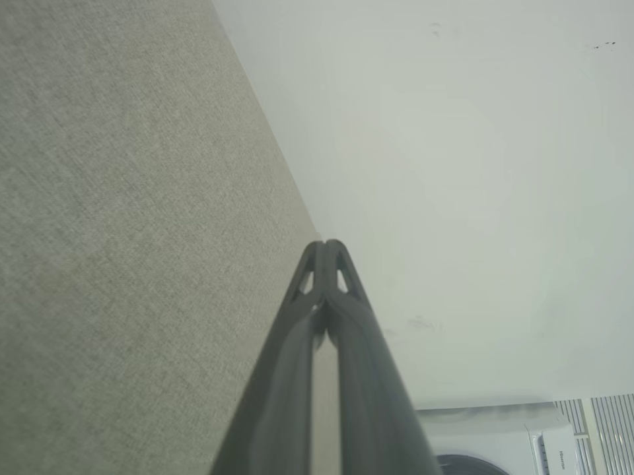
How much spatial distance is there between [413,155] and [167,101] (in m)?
0.495

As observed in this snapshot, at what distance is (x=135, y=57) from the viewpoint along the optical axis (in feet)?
0.654

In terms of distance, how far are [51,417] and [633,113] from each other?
80.6cm

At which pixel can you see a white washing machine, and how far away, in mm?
(499, 438), 1073 mm

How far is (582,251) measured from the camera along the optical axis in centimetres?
67.6

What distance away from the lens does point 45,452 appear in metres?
0.131

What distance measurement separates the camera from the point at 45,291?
0.456ft

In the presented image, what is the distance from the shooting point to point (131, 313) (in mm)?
172

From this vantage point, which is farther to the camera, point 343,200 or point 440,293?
point 440,293

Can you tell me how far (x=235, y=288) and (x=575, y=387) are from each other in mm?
1257

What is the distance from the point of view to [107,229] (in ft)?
0.545

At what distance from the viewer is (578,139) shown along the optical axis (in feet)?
1.773

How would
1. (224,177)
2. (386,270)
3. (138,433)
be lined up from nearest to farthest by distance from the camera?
(138,433) < (224,177) < (386,270)

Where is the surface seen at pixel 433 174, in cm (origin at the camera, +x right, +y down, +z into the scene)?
(23.8, -12.9, 63.2)

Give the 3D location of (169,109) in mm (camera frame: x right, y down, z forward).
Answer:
(-99, -87, 220)

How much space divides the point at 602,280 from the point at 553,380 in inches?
17.83

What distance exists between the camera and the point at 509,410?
113.2 centimetres

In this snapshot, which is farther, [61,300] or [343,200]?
[343,200]
